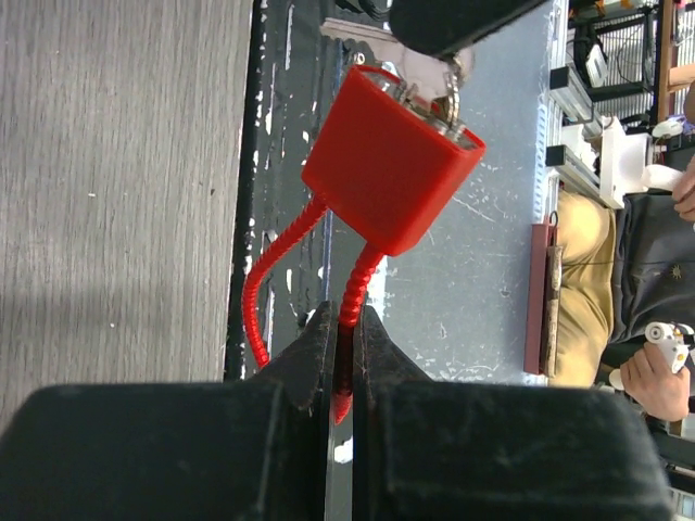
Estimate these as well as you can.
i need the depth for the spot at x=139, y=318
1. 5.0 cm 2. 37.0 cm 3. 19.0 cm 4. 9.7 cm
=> 3. 19.0 cm
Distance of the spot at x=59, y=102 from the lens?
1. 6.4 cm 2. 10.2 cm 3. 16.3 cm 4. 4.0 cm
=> 3. 16.3 cm
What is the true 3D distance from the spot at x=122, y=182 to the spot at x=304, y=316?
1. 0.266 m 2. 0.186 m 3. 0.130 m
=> 3. 0.130 m
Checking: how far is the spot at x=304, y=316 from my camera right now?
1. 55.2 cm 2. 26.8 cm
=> 2. 26.8 cm
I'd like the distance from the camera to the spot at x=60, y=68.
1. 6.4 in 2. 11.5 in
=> 1. 6.4 in
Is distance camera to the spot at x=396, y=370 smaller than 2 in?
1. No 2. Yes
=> 1. No
